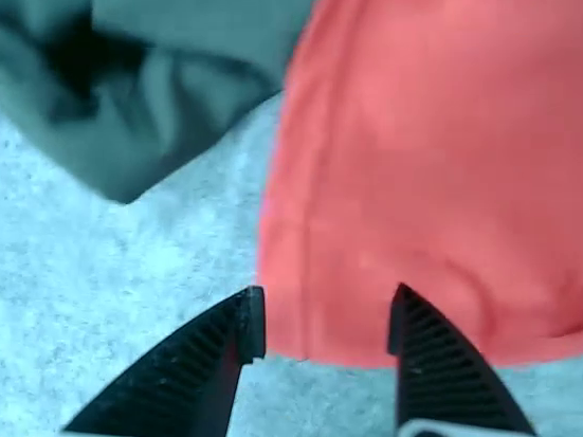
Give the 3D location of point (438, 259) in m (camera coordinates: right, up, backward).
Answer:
(0.052, -0.014, -0.170)

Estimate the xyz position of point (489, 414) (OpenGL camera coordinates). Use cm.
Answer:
(3.4, -3.3, -8.4)

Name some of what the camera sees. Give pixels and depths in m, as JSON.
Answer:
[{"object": "dark grey-green shirt", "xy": [134, 58], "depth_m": 0.138}, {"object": "red hem", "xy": [441, 175], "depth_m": 0.163}]

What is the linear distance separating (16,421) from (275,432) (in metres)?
0.109

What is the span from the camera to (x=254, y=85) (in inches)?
5.59

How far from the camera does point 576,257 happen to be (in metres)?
0.176

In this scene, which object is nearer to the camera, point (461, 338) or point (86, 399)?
point (461, 338)

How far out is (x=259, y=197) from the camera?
0.166m

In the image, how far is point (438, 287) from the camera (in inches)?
6.81

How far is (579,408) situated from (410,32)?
0.172 metres

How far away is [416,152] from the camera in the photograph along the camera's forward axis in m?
0.159

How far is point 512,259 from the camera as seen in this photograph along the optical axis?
17.4cm

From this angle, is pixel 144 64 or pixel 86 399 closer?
pixel 144 64

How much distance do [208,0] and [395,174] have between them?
0.081 m

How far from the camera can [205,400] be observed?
0.287ft

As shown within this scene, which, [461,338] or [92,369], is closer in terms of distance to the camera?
[461,338]

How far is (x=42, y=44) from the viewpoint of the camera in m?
0.122
